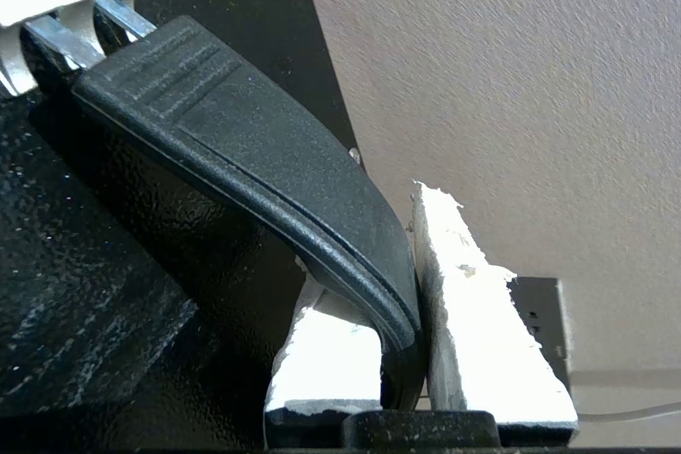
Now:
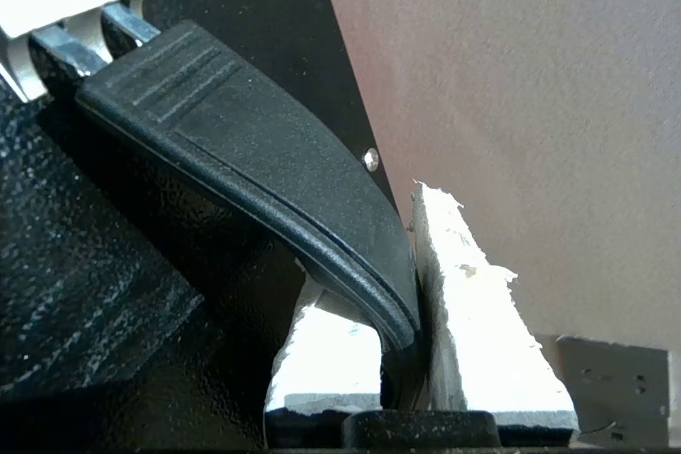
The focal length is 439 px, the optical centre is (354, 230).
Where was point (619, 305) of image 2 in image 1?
[501, 227]
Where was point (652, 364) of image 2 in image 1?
[543, 297]
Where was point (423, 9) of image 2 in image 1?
out of view
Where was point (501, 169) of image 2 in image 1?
[350, 61]
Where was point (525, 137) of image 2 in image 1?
[369, 14]
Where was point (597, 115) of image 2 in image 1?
out of view
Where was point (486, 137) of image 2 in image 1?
[326, 18]
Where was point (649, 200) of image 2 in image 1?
[515, 84]
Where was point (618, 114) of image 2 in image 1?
out of view
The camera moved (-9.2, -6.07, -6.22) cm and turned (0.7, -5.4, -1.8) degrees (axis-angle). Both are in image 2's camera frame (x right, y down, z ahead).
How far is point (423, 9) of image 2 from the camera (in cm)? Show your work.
Match in image 1: out of view, so can't triangulate
Depth by eye ≈ 31.1 cm
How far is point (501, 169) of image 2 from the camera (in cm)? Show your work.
Match in image 1: (350, 61)
Lens distortion: small
With the camera's turn undone = (350, 61) rotated by (-0.7, 5.4, 1.8) degrees = (397, 67)
Parallax in x = 397 - 501 = -104 px
Pixels from centre = 397 - 354 = 43 px
Depth = (focal length * move right - pixels from centre * move ahead) / parallax = (439 * (-9.2) - 43 * (-6.22)) / (-104) = (-4038.8 - (-267.46)) / (-104) = -3771.34 / (-104) = 36.3 cm
